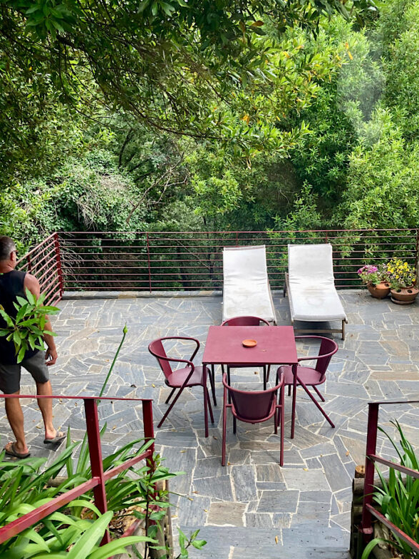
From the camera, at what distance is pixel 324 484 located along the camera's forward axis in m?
4.46

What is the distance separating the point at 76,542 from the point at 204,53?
10.2ft

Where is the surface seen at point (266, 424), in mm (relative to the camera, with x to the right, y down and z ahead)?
(570, 1457, 5410)

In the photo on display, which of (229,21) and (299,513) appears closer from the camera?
(229,21)

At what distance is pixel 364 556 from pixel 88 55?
3677 millimetres

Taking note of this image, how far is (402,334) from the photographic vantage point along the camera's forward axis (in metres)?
7.35

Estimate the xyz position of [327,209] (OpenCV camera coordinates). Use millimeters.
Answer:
(2863, -1697, 13143)

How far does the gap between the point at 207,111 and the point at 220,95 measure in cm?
59

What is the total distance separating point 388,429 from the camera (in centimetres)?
518

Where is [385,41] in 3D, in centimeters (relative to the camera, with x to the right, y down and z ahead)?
(425, -573, 1315)

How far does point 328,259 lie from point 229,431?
4.01 meters

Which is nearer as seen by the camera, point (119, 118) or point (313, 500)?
point (313, 500)

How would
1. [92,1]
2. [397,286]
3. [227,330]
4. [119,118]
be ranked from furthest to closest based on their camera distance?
[119,118]
[397,286]
[227,330]
[92,1]

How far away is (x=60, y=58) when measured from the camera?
13.4ft

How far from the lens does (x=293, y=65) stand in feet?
16.0

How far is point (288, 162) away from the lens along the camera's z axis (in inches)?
513

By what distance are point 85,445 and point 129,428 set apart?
187cm

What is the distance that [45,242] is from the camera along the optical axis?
27.8ft

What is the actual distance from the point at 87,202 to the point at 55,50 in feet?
24.8

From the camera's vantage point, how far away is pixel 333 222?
12667 mm

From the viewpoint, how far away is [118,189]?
12234 millimetres

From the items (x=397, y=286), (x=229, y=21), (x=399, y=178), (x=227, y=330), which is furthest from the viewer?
(x=399, y=178)
